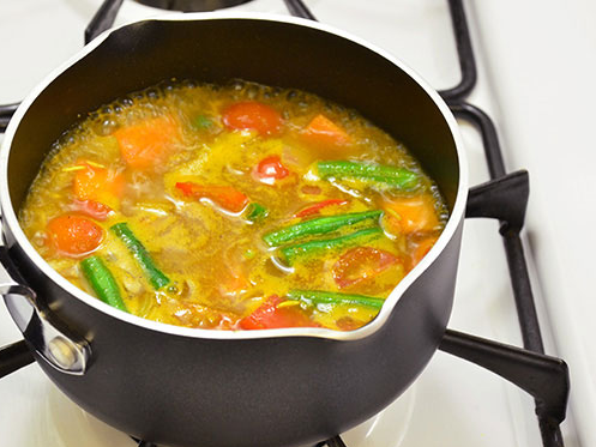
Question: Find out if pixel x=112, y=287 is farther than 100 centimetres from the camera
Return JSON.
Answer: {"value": false}

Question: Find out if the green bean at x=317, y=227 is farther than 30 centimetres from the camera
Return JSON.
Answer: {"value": true}

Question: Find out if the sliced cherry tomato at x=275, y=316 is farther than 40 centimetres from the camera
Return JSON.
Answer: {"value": true}

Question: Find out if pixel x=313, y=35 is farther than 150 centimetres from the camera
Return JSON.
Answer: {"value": false}

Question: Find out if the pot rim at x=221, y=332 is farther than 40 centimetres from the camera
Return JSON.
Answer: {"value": true}

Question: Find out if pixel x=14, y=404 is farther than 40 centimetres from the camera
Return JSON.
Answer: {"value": true}

